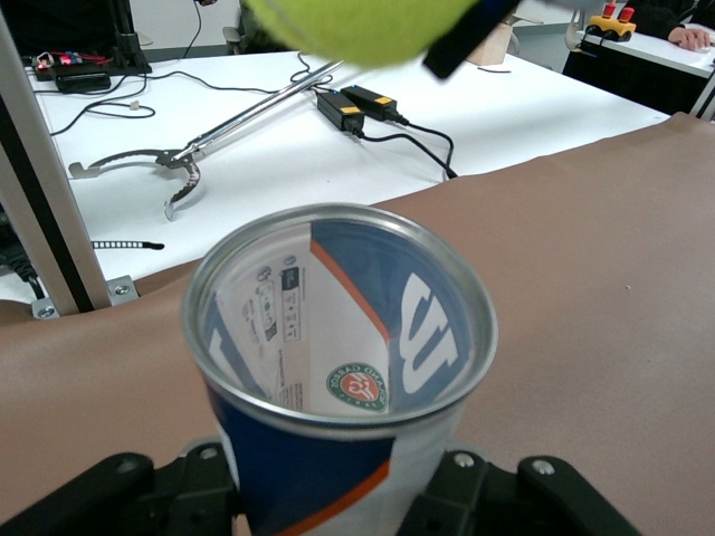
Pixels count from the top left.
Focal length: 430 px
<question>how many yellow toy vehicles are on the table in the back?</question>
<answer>There is one yellow toy vehicle on the back table.</answer>
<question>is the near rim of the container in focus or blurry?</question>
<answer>Mostly in focus</answer>
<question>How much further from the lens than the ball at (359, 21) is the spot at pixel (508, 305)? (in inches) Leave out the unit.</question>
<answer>12.1</answer>
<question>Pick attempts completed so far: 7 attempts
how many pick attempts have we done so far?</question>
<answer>We've done 7 attempts so far.</answer>
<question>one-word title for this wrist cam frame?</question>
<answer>Canister</answer>
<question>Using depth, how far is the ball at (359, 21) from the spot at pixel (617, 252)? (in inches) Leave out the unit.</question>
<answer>20.1</answer>
